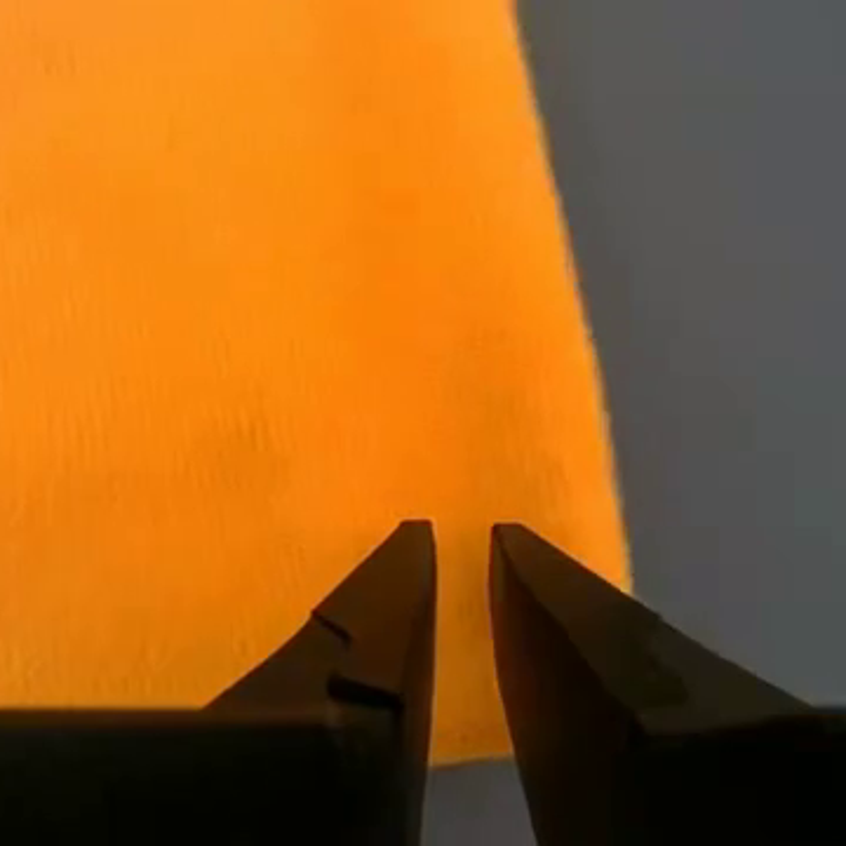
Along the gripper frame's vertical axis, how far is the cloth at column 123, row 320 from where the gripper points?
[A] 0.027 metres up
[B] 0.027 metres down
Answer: [A] 0.027 metres up
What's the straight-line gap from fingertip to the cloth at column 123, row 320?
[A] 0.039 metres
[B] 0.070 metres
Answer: [B] 0.070 metres
